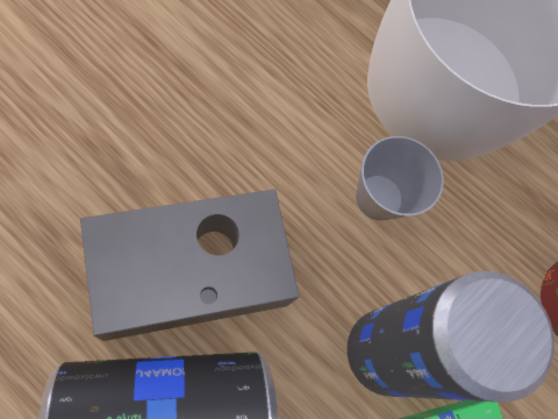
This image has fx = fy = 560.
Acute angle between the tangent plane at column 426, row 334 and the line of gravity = 0°
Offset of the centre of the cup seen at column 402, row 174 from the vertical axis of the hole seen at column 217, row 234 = 12 cm
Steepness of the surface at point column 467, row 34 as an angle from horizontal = 1°
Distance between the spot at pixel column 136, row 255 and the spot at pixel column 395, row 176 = 18 cm
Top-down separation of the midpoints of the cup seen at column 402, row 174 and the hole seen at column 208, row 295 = 14 cm
